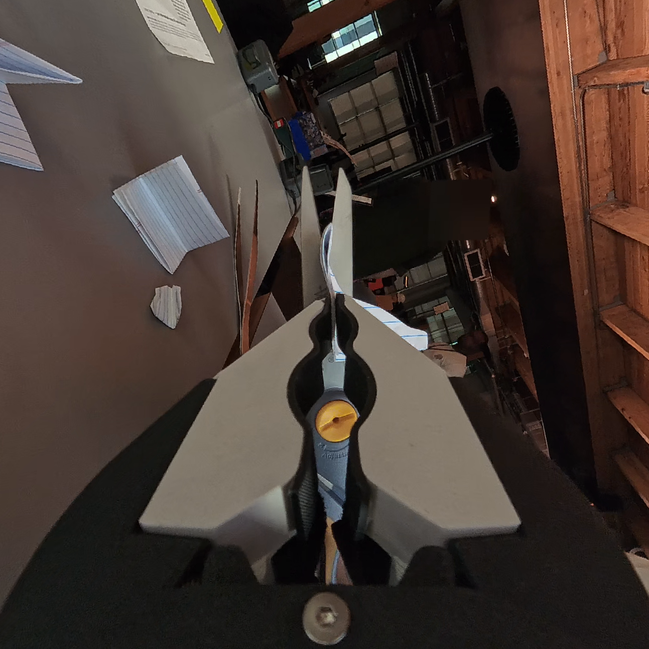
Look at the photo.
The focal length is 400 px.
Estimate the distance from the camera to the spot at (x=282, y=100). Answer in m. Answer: 3.36 metres.
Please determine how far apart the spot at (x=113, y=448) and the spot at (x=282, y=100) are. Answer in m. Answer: 3.69 metres.
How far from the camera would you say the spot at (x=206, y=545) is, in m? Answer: 0.06 metres.
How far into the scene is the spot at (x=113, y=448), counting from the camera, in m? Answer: 0.20 metres.
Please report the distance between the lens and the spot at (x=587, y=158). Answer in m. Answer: 3.91 metres.
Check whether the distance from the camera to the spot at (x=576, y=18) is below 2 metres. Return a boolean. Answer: False
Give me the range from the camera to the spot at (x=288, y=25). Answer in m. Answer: 2.97 metres.
